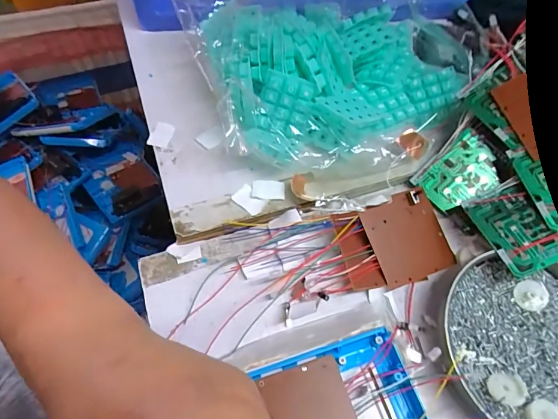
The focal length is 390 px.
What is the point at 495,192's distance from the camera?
32.5 cm

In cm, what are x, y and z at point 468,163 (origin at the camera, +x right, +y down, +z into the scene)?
(17.3, -4.2, 35.3)

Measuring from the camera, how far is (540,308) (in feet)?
0.983

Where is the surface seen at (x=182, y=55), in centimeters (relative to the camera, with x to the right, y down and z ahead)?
(-10.8, -17.2, 43.5)

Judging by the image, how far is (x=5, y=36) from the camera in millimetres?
893

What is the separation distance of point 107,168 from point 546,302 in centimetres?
77.6

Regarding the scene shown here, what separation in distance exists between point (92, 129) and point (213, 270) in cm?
66.5

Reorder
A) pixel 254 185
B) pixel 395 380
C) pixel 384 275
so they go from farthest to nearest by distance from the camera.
pixel 254 185 → pixel 384 275 → pixel 395 380

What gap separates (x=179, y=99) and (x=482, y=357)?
14.04 inches

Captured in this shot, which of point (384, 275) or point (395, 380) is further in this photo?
point (384, 275)

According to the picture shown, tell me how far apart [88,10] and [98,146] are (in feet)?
1.098

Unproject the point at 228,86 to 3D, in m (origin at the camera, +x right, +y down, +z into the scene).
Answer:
(-0.044, -0.108, 0.341)

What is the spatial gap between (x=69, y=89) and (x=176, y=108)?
0.785 meters

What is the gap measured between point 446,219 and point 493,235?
0.049m

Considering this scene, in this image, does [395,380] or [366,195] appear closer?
[395,380]

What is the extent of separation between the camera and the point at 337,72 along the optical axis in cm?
39.5

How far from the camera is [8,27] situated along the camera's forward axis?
87.6 cm

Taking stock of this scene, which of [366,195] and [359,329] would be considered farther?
[366,195]

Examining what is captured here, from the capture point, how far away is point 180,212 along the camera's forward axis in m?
0.334

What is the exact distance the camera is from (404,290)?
0.322 metres

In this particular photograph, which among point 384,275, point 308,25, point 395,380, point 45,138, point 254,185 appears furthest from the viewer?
point 45,138

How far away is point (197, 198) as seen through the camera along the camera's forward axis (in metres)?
0.341

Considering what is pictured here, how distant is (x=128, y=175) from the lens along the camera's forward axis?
2.651 feet
